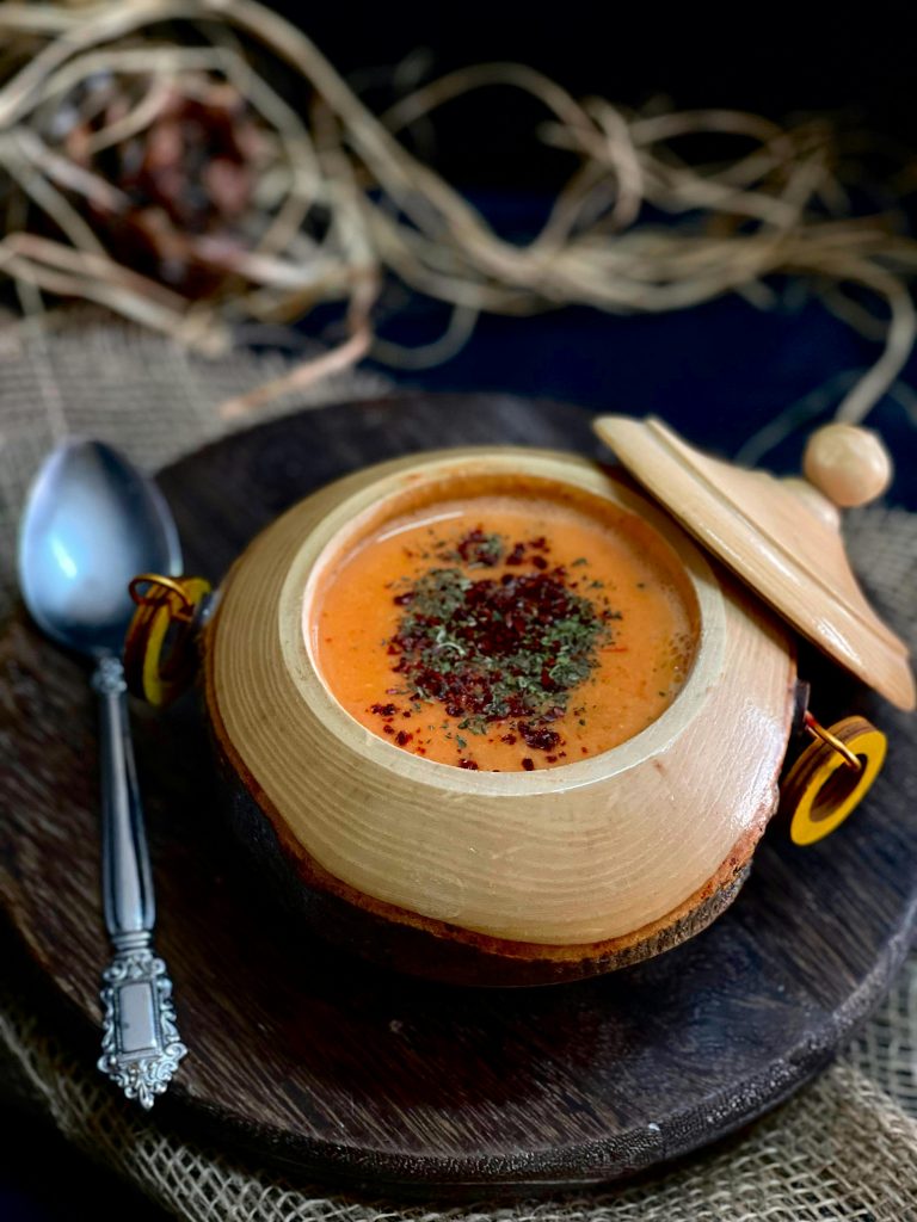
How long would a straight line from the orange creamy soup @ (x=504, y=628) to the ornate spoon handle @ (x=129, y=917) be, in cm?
11.3 centimeters
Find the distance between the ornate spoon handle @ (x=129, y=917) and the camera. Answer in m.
0.500 meters
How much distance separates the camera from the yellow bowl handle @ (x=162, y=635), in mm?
511 millimeters
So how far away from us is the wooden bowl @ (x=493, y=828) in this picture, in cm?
45.4 centimeters
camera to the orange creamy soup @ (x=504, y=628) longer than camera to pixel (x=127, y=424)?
no
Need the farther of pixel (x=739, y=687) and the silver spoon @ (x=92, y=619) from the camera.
the silver spoon @ (x=92, y=619)
